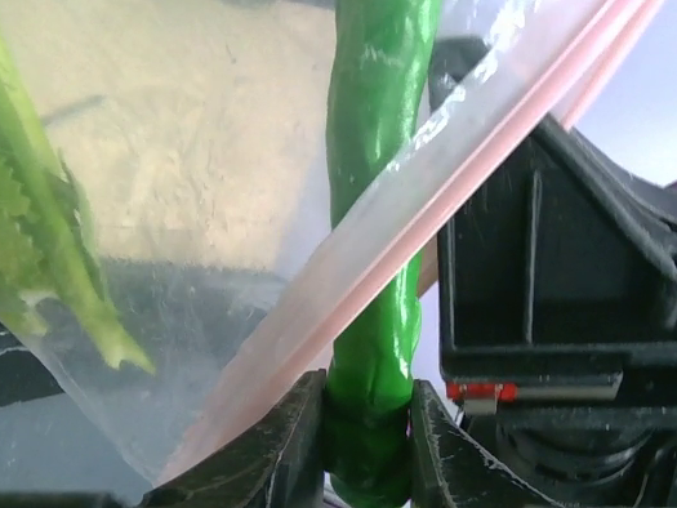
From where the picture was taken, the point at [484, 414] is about 15.8 cm away.
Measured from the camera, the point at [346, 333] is 11.2 cm away.
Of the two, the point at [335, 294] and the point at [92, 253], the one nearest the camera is the point at [335, 294].
